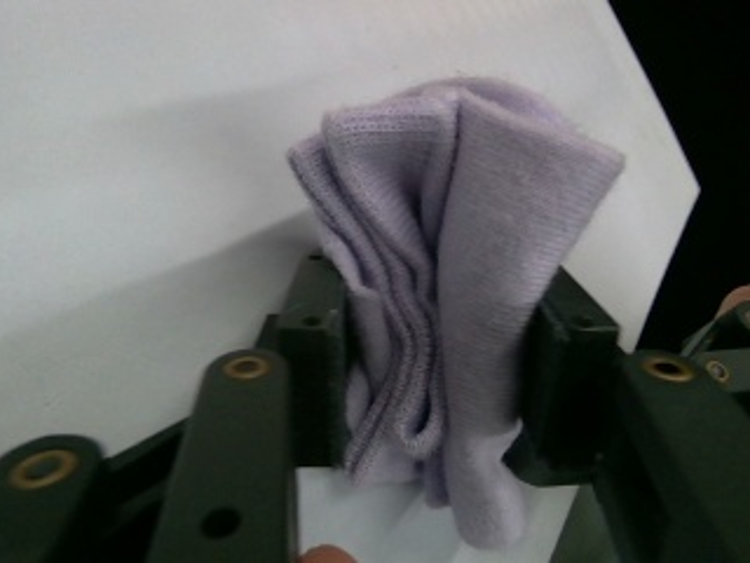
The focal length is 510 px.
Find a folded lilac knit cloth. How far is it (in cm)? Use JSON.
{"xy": [460, 292], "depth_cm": 8.3}
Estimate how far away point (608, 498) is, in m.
0.076
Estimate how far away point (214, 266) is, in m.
0.100
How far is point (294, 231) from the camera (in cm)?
11.5
